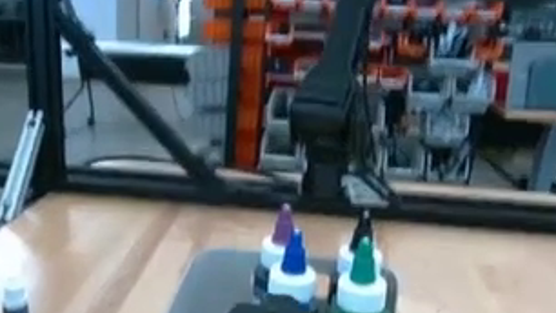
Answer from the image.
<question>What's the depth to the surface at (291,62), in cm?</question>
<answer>The surface at (291,62) sits about 242.2 cm away.</answer>
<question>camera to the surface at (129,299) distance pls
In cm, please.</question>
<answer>Its depth is about 49.3 cm.</answer>
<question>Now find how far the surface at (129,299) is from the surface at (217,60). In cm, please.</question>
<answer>The distance is about 233.6 cm.</answer>
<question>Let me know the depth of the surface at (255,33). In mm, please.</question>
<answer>2581 mm.</answer>
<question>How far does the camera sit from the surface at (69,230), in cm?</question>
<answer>That's 63.5 cm.</answer>
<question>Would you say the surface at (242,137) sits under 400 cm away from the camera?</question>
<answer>yep</answer>
